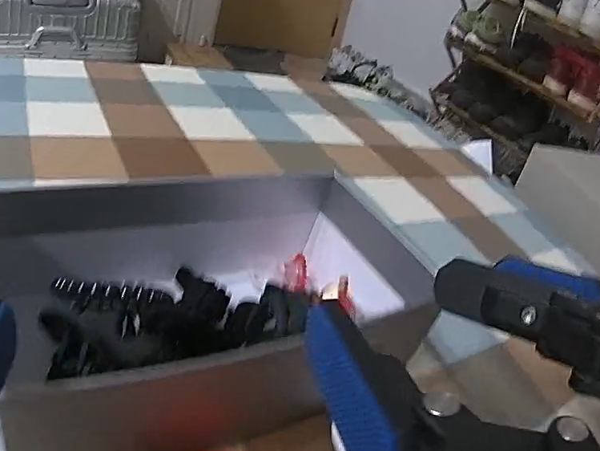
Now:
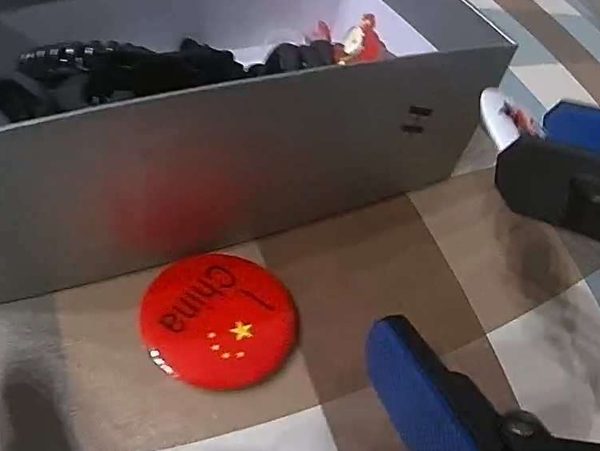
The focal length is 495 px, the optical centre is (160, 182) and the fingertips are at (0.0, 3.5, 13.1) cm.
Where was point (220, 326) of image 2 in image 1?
out of view
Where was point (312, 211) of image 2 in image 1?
[285, 421]
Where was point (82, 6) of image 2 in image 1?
[103, 238]
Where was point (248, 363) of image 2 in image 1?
out of view
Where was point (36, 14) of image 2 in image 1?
[65, 241]
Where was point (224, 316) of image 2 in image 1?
out of view
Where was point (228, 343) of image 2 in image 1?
out of view
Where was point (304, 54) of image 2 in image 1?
[289, 302]
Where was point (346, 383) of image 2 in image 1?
out of view
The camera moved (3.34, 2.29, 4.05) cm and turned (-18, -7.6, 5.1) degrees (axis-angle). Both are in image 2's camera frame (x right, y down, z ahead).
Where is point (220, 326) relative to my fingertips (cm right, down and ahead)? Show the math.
Match in image 1: out of view, so can't triangulate
Depth ≈ 12.7 cm
Right of the camera = (x − centre x) × depth / focal length = (220 − 160) × 12.7 / 495 = 1.5 cm
Down from the camera = (y − centre y) × depth / focal length = (326 − 182) × 12.7 / 495 = 3.7 cm
From the fingertips = (right, down, depth) − fingertips = (1.5, 3.7, 12.7) − (0.0, 3.5, 13.1) = (1.5, 0.2, -0.4) cm
Is that point where the fingertips would close? yes
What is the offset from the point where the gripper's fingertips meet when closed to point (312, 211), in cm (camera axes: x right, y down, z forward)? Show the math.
Match in image 1: (285, 421)
Lens distortion: too large to triangulate
Depth ≈ 15.2 cm
Right of the camera = (x − centre x) × depth / focal length = (312 − 160) × 15.2 / 495 = 4.7 cm
Down from the camera = (y − centre y) × depth / focal length = (211 − 182) × 15.2 / 495 = 0.9 cm
From the fingertips = (right, down, depth) − fingertips = (4.7, 0.9, 15.2) − (0.0, 3.5, 13.1) = (4.7, -2.6, 2.1) cm
Is that point where the fingertips would close? no
